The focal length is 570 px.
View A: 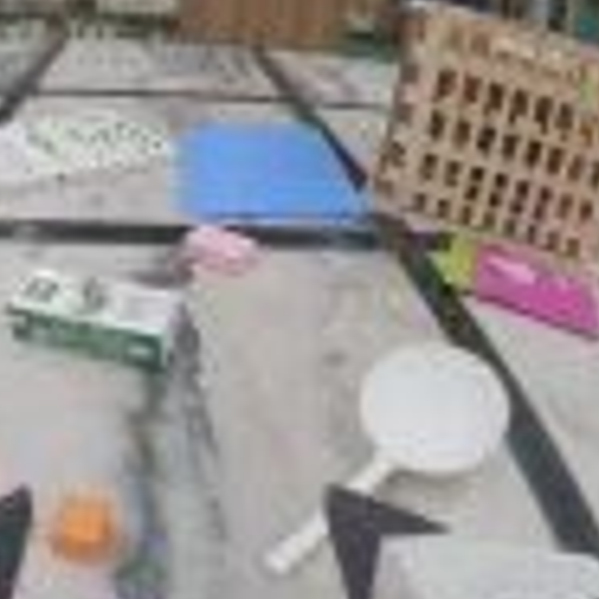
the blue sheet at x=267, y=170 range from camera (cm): 77
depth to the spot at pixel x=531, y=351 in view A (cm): 54
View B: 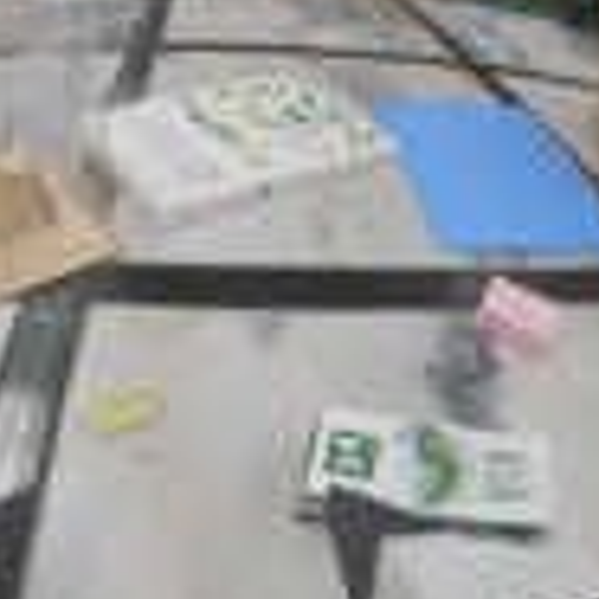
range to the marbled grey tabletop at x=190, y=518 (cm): 28
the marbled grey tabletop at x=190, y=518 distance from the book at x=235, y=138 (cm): 39
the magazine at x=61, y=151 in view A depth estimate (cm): 70
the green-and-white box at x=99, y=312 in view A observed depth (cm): 42
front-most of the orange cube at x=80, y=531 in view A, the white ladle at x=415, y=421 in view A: orange cube
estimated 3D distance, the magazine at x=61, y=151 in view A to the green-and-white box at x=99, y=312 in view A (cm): 40
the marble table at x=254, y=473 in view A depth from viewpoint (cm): 37
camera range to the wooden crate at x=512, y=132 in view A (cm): 65
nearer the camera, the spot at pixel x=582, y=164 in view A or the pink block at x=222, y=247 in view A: pink block at x=222, y=247 in view A
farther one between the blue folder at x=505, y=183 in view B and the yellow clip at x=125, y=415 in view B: blue folder
